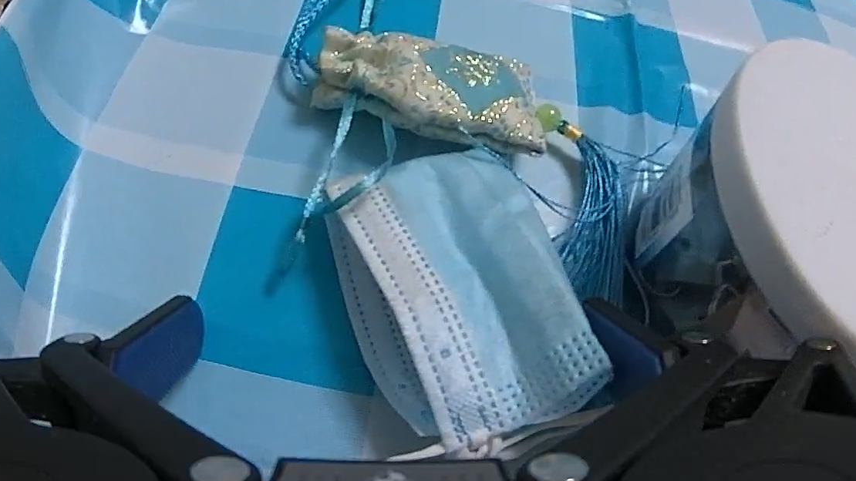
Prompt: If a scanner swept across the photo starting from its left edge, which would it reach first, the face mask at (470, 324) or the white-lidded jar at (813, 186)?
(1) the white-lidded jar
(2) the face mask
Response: (2) the face mask

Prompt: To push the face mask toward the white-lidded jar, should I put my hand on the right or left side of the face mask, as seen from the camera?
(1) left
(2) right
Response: (1) left

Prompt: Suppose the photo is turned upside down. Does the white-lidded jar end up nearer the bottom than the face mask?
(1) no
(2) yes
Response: (2) yes

